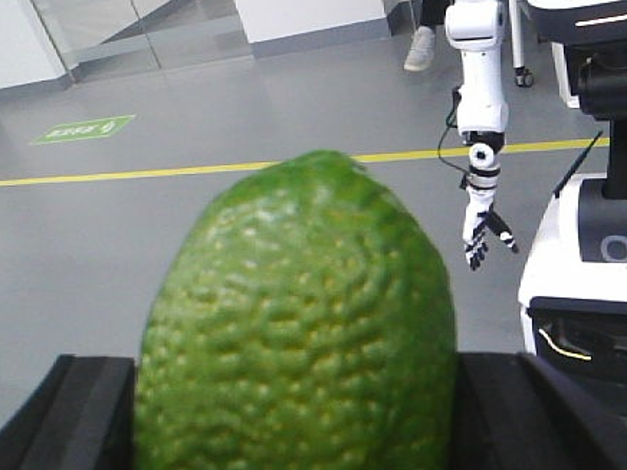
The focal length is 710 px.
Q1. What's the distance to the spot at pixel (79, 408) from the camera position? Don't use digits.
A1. Ten centimetres

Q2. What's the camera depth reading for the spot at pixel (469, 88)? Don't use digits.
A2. One hundred thirty-eight centimetres

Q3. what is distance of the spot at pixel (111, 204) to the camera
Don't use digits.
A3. Three hundred thirty-nine centimetres

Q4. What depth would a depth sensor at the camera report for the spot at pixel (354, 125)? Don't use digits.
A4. Three hundred twenty-four centimetres

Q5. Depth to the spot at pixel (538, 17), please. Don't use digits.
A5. One hundred seventeen centimetres

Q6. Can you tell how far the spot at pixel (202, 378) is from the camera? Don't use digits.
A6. Ten centimetres

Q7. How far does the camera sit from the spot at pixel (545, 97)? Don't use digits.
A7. Two hundred eighty-six centimetres

